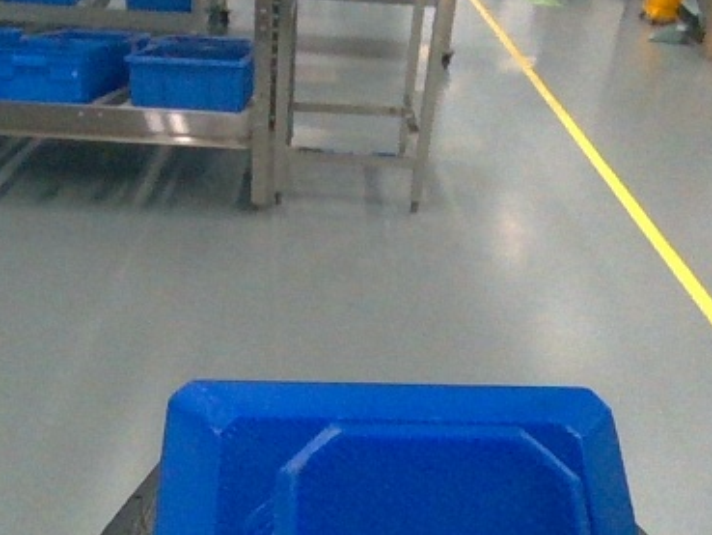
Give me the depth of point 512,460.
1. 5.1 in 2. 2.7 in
2
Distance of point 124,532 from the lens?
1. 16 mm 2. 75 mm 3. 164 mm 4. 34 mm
2
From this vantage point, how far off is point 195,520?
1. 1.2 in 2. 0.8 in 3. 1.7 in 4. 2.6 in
4
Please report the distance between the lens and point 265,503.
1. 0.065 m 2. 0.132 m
1
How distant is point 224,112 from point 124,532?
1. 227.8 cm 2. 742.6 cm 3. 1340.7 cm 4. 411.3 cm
1
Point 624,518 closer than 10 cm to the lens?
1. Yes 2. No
1
